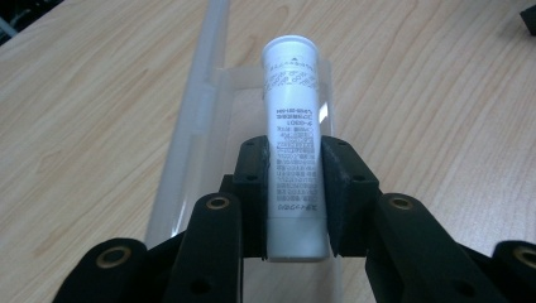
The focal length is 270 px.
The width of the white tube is 1.8 centimeters.
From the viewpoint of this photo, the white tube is 9.8 centimeters away.
